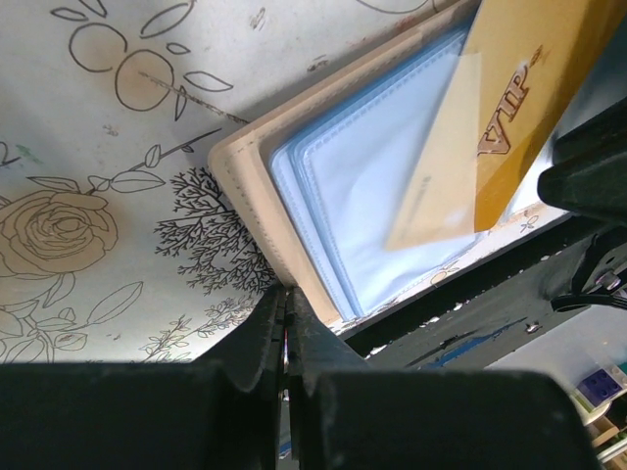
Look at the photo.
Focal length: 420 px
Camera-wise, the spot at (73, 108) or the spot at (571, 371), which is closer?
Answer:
spot at (73, 108)
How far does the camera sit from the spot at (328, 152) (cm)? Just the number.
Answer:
10.8
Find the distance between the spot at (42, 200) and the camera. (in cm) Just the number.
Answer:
8.9
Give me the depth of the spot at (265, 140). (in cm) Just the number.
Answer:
10.1
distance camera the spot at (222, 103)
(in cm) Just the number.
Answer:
9.4
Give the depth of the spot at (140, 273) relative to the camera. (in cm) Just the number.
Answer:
11.5
